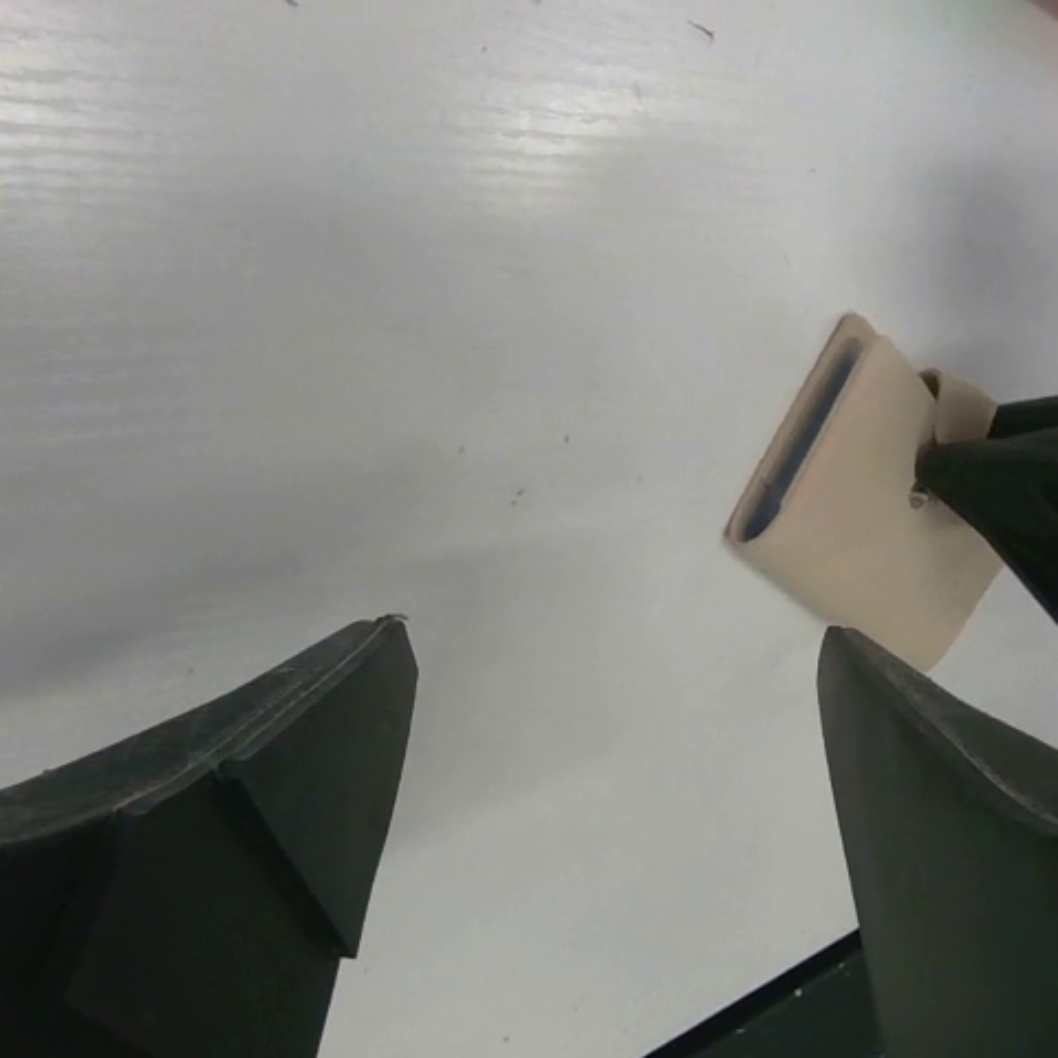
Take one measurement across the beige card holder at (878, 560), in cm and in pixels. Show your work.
True size ≈ 8.8 cm
Edges: (818, 613), (960, 380)
Size in pixels = √((960 − 818)² + (613 − 380)²) = 273 px
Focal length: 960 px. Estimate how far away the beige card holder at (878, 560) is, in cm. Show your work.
Distance from the camera = focal length × true size / size in pixels = 960 × 8.8 / 273 = 30.9 cm
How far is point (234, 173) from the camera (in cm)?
17.0
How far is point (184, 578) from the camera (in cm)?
18.1
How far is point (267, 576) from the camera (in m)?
0.191
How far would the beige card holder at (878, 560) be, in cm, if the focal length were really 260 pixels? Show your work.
Distance from the camera = focal length × true size / size in pixels = 260 × 8.8 / 273 = 8.4 cm
